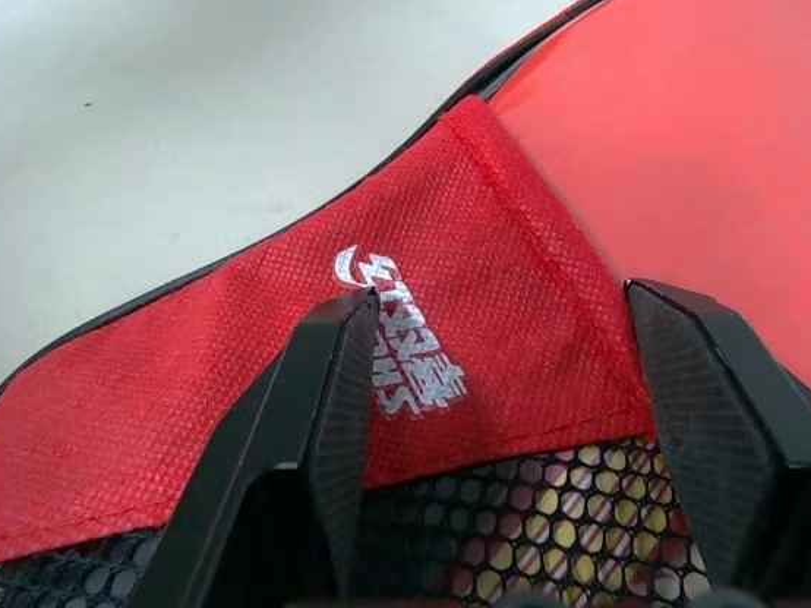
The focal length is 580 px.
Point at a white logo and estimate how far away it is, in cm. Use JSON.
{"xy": [415, 377], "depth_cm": 10.0}
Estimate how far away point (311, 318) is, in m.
0.08
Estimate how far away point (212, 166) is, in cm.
15.6
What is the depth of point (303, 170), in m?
0.15
